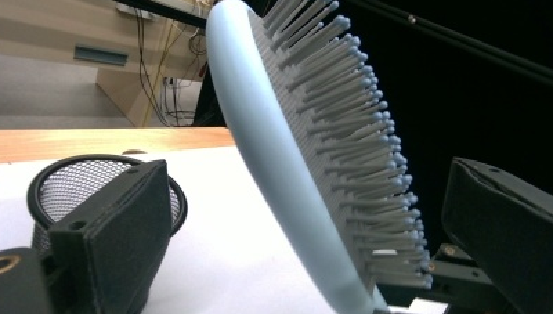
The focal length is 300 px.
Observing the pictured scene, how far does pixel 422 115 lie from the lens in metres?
1.09

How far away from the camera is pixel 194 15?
1115 millimetres

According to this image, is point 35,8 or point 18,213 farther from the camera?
point 35,8

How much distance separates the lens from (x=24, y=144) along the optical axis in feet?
1.15

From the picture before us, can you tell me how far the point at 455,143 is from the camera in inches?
41.27

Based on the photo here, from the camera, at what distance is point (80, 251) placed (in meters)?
0.06

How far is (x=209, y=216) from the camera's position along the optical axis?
1.180ft

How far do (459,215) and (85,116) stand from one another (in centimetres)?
178.1

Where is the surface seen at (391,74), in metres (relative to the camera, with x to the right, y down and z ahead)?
(0.438, -0.315, 1.134)

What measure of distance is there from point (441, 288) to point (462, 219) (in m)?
0.10

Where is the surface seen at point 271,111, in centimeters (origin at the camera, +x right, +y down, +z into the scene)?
(-0.1, -1.2, 7.8)

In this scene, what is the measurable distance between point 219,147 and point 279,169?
0.45 meters

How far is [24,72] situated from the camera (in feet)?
5.27

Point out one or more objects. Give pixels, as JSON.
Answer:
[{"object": "mesh cup", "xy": [65, 180]}]

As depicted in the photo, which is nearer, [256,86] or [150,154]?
[256,86]

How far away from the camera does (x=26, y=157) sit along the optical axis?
335 mm

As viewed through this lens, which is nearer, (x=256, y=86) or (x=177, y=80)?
(x=256, y=86)

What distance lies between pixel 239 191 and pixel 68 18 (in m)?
1.17
